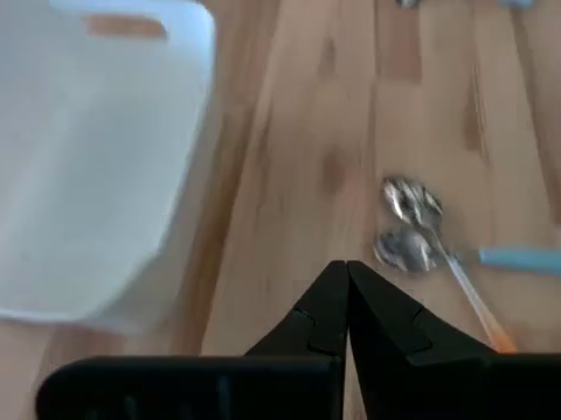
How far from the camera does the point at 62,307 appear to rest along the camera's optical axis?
0.756 ft

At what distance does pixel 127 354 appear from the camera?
224mm

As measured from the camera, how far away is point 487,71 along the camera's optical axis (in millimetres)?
318

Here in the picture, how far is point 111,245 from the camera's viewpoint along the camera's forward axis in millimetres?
251

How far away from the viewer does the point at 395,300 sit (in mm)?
76

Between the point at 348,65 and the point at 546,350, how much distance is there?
258 millimetres

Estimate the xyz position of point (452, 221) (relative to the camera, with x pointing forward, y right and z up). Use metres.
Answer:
(0.253, 0.120, -0.008)

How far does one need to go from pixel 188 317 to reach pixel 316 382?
211mm

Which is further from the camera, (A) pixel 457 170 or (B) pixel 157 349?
(A) pixel 457 170

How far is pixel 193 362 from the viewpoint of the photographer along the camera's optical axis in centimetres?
3.5

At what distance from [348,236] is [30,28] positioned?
24.1cm

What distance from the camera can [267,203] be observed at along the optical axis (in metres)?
0.27

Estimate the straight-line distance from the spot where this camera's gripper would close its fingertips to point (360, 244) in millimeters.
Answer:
144

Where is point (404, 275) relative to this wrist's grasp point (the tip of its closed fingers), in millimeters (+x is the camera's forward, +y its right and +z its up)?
(128, 60, -22)

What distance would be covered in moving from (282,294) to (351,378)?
0.06 meters

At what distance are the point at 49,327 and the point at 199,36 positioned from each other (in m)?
0.20

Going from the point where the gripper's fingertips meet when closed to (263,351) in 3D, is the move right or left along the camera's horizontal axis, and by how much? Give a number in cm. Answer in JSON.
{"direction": "left", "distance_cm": 2.2}

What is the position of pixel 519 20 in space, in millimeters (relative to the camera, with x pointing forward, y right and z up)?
(348, 233, 185)

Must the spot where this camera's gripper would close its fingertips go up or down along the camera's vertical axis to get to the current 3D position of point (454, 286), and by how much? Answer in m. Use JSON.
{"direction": "down", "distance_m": 0.029}

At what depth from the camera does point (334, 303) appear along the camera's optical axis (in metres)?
0.07

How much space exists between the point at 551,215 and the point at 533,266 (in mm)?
46

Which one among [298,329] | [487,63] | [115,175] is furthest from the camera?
[487,63]

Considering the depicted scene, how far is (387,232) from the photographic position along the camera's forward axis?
25.0 centimetres

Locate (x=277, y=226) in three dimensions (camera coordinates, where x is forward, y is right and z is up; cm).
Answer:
(25.7, -0.1, -1.1)

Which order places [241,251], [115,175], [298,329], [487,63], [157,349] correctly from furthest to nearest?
[487,63] → [115,175] → [241,251] → [157,349] → [298,329]

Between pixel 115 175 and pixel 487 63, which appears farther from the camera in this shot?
pixel 487 63

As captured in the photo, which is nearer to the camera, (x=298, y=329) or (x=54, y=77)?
(x=298, y=329)
